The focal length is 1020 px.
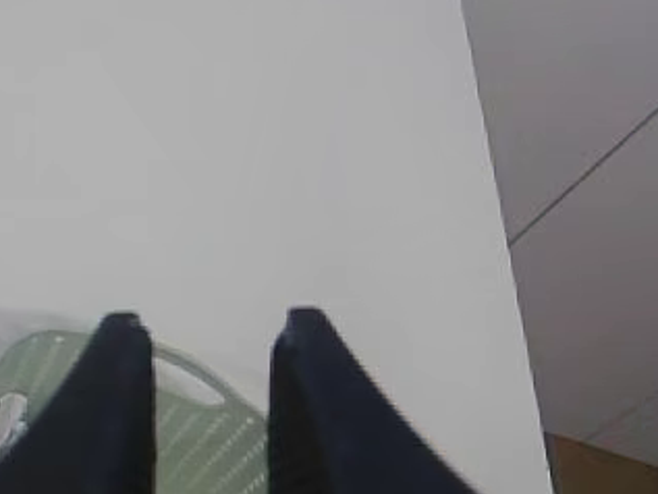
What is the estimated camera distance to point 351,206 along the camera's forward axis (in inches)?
28.94

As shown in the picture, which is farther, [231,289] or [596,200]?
[596,200]

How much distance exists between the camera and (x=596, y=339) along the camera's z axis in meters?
1.508

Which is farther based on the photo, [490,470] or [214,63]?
[214,63]

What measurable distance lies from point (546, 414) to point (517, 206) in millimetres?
504

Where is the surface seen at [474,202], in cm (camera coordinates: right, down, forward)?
(11.1, -3.5, 80.6)

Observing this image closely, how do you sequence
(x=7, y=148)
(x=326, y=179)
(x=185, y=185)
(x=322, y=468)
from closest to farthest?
(x=322, y=468)
(x=7, y=148)
(x=185, y=185)
(x=326, y=179)

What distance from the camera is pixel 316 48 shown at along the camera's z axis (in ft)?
2.702

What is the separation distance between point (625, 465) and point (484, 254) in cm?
108.2

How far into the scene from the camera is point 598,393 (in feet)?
5.311

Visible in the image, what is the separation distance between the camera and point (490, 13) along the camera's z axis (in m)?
1.043

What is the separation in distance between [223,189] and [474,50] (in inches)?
19.23

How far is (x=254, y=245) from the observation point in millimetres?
668

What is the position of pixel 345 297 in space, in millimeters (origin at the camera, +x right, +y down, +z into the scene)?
(10, 33, 681)

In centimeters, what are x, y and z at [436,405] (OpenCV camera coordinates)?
(6.6, 9.8, 66.9)

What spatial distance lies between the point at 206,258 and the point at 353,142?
0.613ft

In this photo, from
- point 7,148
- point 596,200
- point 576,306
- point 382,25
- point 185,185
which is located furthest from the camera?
point 576,306

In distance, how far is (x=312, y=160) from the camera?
0.742 metres

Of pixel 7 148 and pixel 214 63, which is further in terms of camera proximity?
pixel 214 63

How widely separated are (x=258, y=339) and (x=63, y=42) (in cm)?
25.1

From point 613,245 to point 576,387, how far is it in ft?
1.118

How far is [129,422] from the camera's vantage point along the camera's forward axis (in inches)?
3.61

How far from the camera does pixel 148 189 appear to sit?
0.650m
